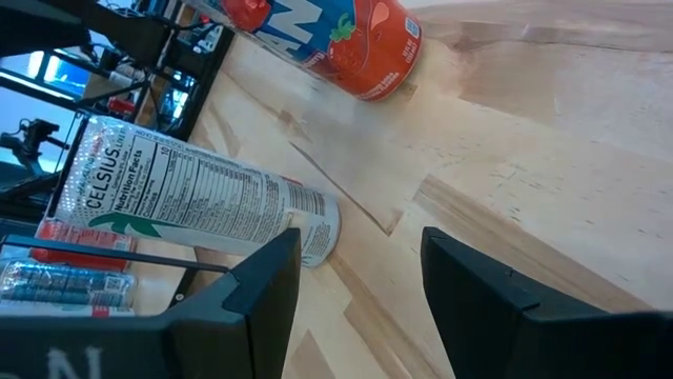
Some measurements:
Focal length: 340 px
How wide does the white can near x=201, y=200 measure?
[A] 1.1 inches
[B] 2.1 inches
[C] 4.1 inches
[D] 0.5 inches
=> [B] 2.1 inches
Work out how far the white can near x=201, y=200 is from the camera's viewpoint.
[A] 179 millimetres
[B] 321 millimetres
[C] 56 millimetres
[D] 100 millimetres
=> [A] 179 millimetres
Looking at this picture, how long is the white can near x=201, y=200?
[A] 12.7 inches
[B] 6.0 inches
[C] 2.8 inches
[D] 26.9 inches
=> [B] 6.0 inches
